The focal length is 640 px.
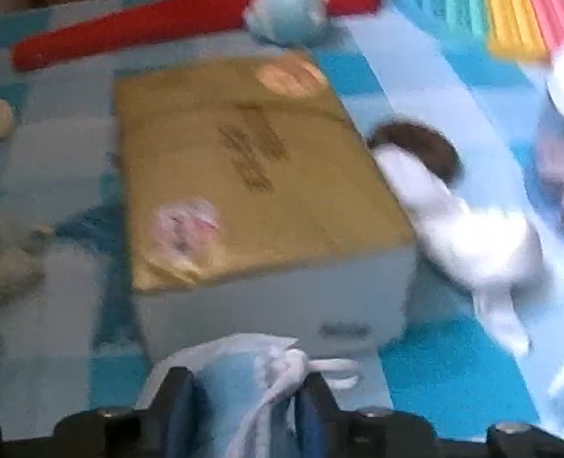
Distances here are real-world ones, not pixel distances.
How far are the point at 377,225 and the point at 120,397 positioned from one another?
0.110m

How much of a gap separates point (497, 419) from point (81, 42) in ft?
1.122

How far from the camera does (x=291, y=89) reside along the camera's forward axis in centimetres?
25.9

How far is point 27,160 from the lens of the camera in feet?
1.051

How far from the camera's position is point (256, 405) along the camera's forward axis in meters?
0.116

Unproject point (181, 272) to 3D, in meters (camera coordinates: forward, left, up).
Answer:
(0.188, 0.030, -0.013)

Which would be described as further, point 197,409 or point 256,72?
point 256,72

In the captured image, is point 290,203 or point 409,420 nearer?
point 409,420

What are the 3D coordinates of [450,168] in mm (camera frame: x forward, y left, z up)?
(309, -84, 30)

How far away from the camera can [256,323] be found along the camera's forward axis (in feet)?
0.674

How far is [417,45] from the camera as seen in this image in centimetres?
42.0

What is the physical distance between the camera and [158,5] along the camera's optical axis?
0.425m

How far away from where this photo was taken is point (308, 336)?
21.8 centimetres

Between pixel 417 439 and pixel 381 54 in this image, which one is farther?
pixel 381 54

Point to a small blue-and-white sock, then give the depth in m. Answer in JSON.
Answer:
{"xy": [246, 411], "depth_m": 0.117}

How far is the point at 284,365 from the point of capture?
0.124 metres

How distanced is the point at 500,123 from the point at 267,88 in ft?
0.537

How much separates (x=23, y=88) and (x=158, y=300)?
0.252 meters
